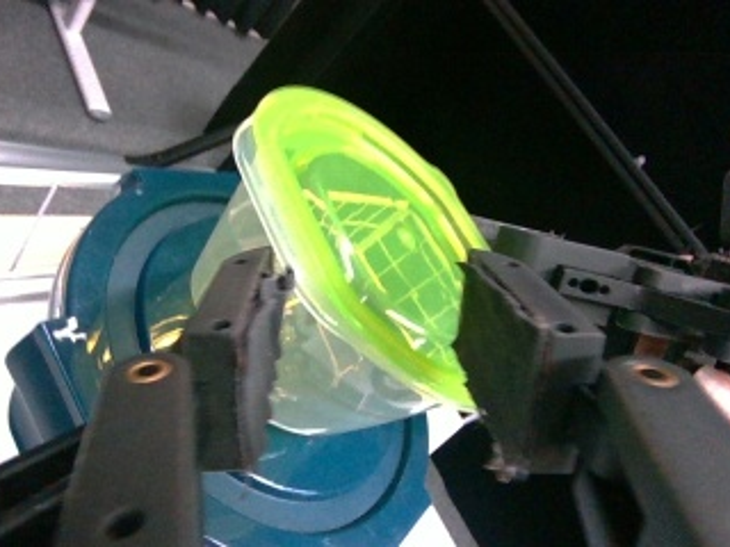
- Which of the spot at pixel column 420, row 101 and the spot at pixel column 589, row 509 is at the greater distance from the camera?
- The spot at pixel column 420, row 101.
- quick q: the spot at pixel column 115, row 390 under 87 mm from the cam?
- Yes.
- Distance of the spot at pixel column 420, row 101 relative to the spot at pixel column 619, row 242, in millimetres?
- 575 mm.
